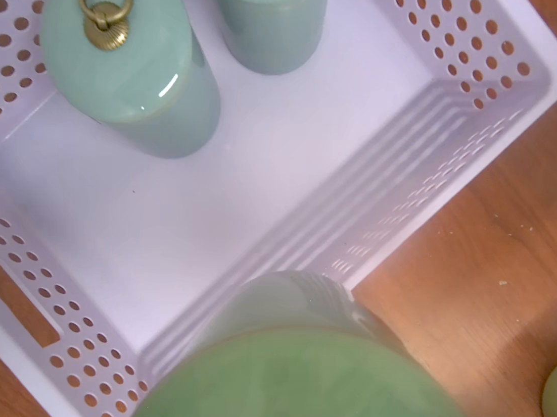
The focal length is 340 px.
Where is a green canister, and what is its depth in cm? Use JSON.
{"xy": [129, 68], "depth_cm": 17.6}
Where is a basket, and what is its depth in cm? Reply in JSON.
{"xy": [125, 239], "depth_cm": 26.9}
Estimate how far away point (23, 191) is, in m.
0.266
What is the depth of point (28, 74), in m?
0.238
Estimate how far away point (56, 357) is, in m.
0.206
